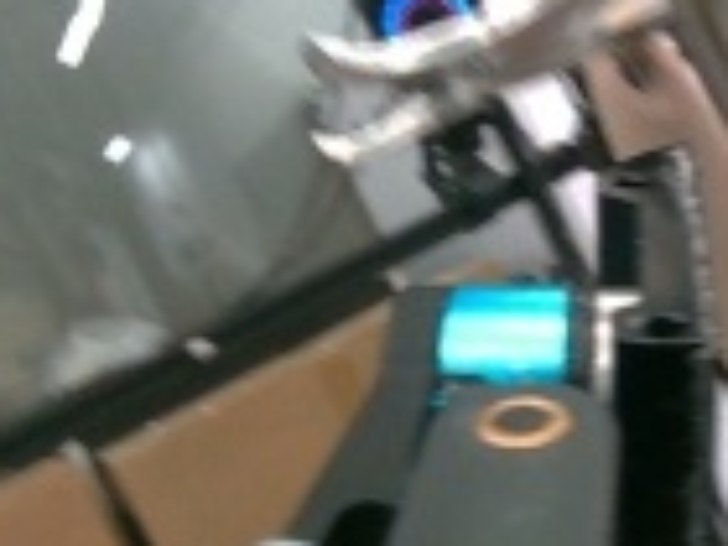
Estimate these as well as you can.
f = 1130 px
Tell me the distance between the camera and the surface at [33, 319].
Somewhere near 2.83 metres.
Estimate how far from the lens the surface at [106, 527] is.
Somewhere near 1.91 metres.
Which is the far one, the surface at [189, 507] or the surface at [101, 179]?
The surface at [101, 179] is farther.
